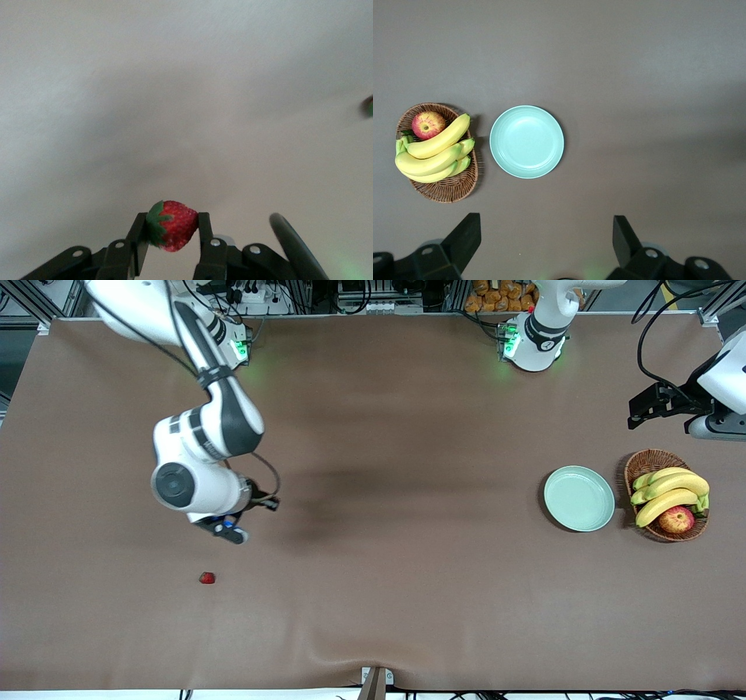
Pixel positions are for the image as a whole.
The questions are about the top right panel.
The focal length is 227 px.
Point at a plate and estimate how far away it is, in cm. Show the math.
Position in the image: (526, 141)
Opposite edges: (490, 142), (564, 142)
Apparent size = 564 - 490 = 74 px
Physical size: about 19.9 cm
Depth = focal length * physical size / apparent size = 227 * 19.9 / 74 = 61.0 cm
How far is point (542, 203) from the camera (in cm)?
66.1
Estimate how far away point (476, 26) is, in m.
0.567
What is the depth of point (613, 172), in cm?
63.5
